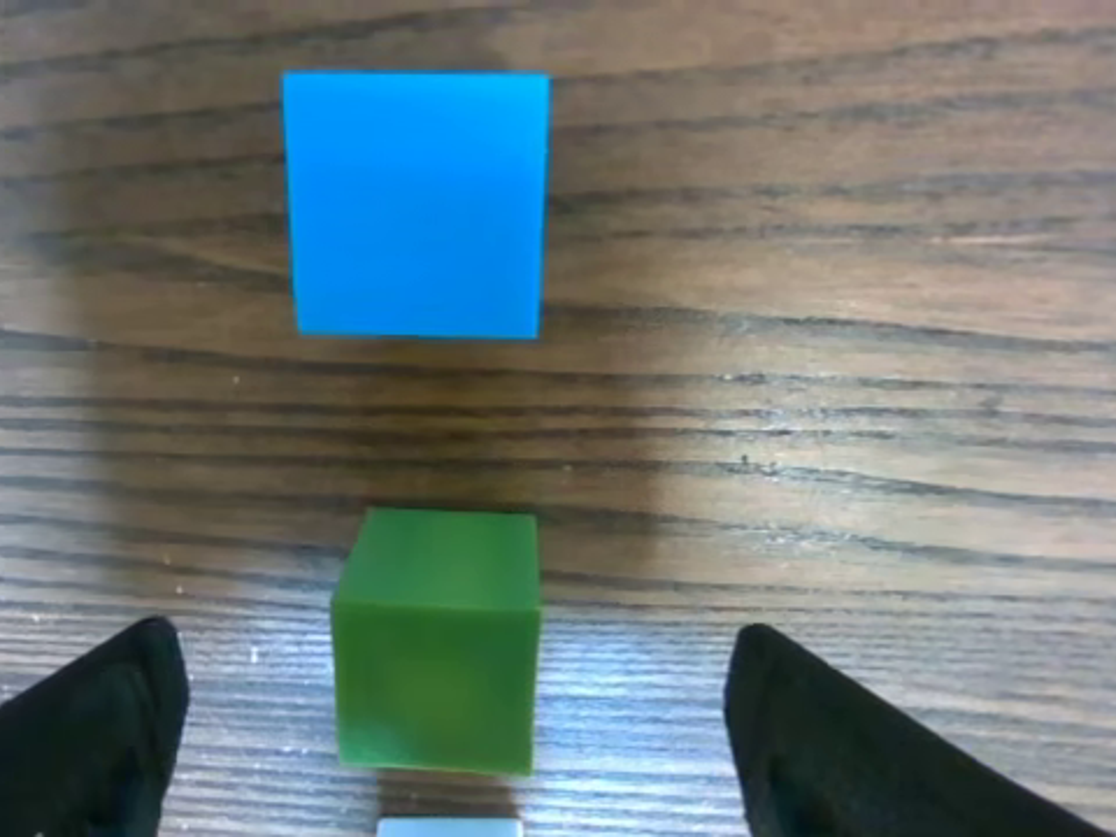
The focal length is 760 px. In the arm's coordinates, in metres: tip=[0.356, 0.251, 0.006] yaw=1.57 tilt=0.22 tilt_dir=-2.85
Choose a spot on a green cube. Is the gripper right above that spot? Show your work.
Green cube: at (435, 610)
Spot straight below the gripper: (454, 660)
Offset right in the image ≈ -0.002 m
Offset up in the image ≈ 0.010 m
Image right, in the arm's axes = (cos(yaw), sin(yaw)) = (cos(1.57), sin(1.57)) = (0.001, 1.000)
Image up, in the arm's axes = (-sin(yaw), cos(yaw)) = (-1.000, 0.001)
Move = offset right · image right + offset up · image up = -0.002 · (0.001, 1.000) + 0.010 · (-1.000, 0.001) = (-0.010, -0.002) m
Goal = tip + move = (0.356, 0.251) + (-0.010, -0.002) = (0.346, 0.249) m
Length of the move = √((-0.010)² + (-0.002)²) = 0.010 m
Lined up (within 0.02 m)? 0.010 < 0.02, so yes
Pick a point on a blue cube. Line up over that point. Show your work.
Blue cube: at (417, 203)
Spot straight below the gripper: (454, 660)
Offset right in the image ≈ -0.004 m
Offset up in the image ≈ 0.057 m
Image right, in the arm's axes = (cos(yaw), sin(yaw)) = (cos(1.57), sin(1.57)) = (0.001, 1.000)
Image up, in the arm's axes = (-sin(yaw), cos(yaw)) = (-1.000, 0.001)
Move = offset right · image right + offset up · image up = -0.004 · (0.001, 1.000) + 0.057 · (-1.000, 0.001) = (-0.057, -0.004) m
Goal = tip + move = (0.356, 0.251) + (-0.057, -0.004) = (0.299, 0.247) m
Length of the move = √((-0.057)² + (-0.004)²) = 0.057 m
Lined up before moving (within 0.02 m)? 0.057 ≥ 0.02, so no
